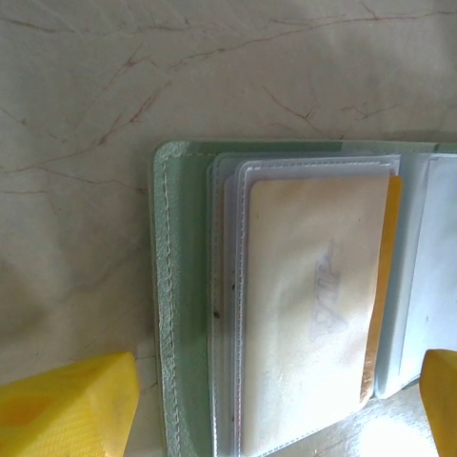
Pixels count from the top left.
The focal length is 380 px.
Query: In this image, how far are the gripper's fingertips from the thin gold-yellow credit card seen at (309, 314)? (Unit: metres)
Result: 0.024 metres
